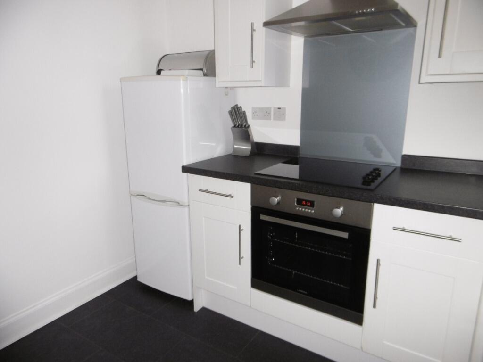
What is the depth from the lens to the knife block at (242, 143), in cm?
224.2
